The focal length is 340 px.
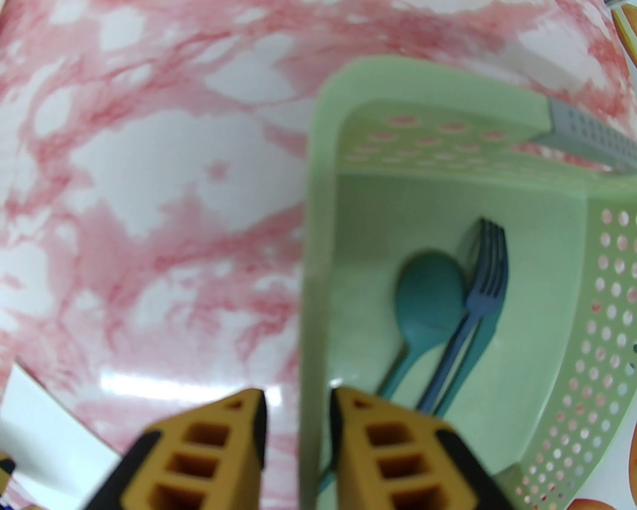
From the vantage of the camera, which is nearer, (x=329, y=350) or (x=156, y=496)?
(x=156, y=496)

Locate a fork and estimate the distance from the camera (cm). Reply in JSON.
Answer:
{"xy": [485, 280], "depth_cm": 13.9}

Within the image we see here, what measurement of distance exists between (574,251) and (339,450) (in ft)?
0.643

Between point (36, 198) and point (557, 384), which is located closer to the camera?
point (36, 198)

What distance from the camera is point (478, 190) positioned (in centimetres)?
14.7

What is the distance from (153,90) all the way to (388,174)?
11.5 cm

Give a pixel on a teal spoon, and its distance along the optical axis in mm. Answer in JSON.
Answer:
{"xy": [431, 299], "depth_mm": 136}

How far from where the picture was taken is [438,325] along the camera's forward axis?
0.454ft

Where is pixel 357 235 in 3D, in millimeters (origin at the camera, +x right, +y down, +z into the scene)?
(25, -2, 144)

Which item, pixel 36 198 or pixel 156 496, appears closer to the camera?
pixel 156 496

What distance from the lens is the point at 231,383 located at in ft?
0.493

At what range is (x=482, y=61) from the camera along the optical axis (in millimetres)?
141

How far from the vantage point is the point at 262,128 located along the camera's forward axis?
0.138 metres

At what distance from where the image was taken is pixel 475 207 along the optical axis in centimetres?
14.8

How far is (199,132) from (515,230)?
16.7 cm

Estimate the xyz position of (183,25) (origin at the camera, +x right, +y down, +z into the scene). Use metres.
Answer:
(-0.056, -0.105, 0.128)

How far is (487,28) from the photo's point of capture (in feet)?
0.457

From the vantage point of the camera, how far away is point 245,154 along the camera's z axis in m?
0.139

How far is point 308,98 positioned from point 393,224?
6.8 cm
